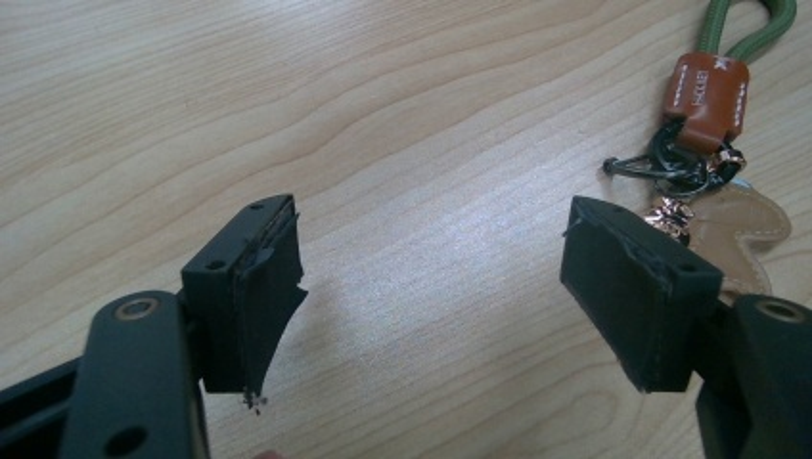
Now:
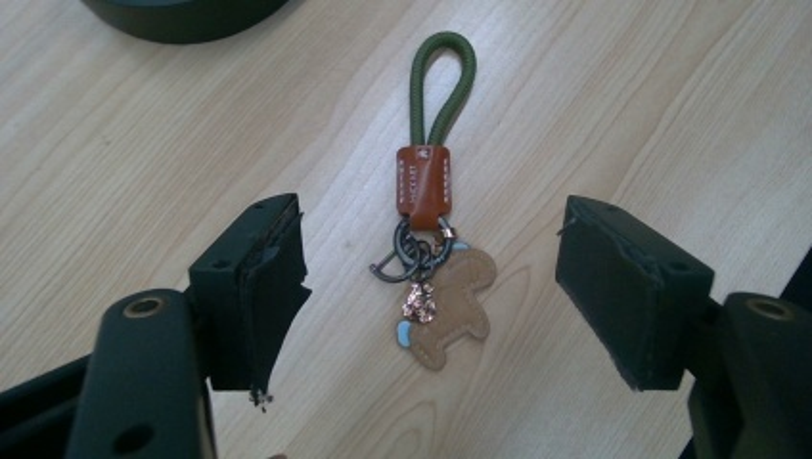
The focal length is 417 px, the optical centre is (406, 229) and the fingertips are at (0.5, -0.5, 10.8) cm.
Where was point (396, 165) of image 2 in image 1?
[675, 67]
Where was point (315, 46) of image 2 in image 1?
out of view
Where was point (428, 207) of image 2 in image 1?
[714, 118]
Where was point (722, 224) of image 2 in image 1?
out of view
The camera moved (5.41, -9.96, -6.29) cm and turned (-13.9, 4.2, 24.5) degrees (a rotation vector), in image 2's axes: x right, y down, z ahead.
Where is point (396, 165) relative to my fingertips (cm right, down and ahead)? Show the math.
In image 1: (675, 67)
Lens distortion: small
With the camera's turn undone = (675, 67) rotated by (13.9, -4.2, -24.5) degrees = (551, -162)
Shift in y = -162 - 165 = -327 px
Pixels from centre = -162 - 229 = -391 px
Depth = (focal length × move down - pixels from centre × move ahead) / shift = (417 × (-9.96) - (-391) × (-6.29)) / (-327) = (-4153.32 - 2459.39) / (-327) = -6612.71 / (-327) = 20.2 cm
Right of the camera = (x - centre x) × depth / focal length = (396 - 406) × 20.2 / 417 = -0.5 cm
Down from the camera = (y - centre y) × depth / focal length = (165 - 229) × 20.2 / 417 = -3.1 cm
From the fingertips = (right, down, depth) - fingertips = (-0.5, -3.1, 20.2) - (0.5, -0.5, 10.8) = (-1.0, -2.6, 9.4) cm
Between the fingers? no
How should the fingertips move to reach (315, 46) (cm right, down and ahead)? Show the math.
In image 1: out of view, so can't triangulate
Depth ≈ 22.1 cm
Right of the camera = (x - centre x) × depth / focal length = (315 - 406) × 22.1 / 417 = -4.8 cm
Down from the camera = (y - centre y) × depth / focal length = (46 - 229) × 22.1 / 417 = -9.7 cm
From the fingertips = (right, down, depth) - fingertips = (-4.8, -9.7, 22.1) - (0.5, -0.5, 10.8) = (-5.3, -9.2, 11.3) cm
Between the fingers? no
